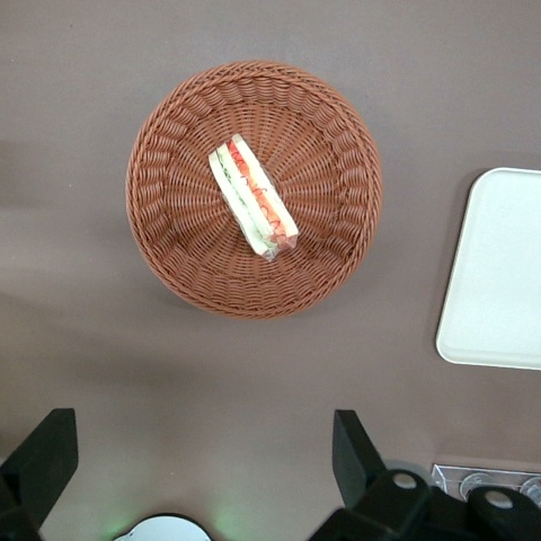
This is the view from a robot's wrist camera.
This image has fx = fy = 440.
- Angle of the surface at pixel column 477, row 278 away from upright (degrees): 90
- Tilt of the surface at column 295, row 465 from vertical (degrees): 90
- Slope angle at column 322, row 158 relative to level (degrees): 1
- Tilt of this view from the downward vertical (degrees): 16
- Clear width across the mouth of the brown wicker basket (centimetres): 28
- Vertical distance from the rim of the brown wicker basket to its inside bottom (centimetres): 5
